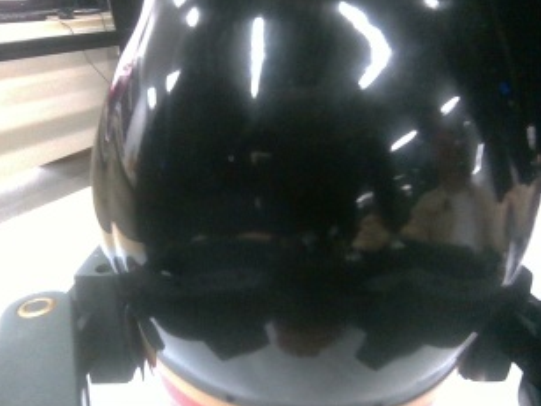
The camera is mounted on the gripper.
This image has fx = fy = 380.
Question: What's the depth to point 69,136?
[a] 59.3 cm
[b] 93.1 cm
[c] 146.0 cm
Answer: c

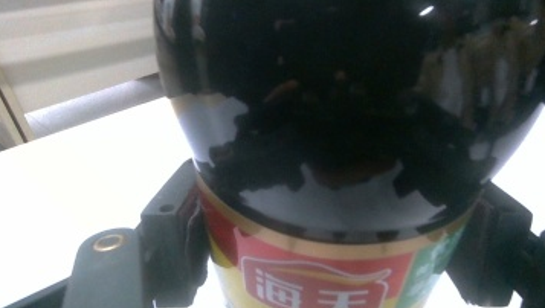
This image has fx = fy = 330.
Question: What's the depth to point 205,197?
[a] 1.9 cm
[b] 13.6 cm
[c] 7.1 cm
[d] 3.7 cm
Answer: c

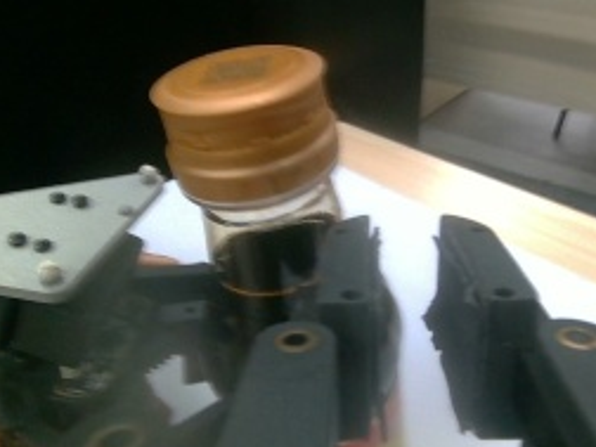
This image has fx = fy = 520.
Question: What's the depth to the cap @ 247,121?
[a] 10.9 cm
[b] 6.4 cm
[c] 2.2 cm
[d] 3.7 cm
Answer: a

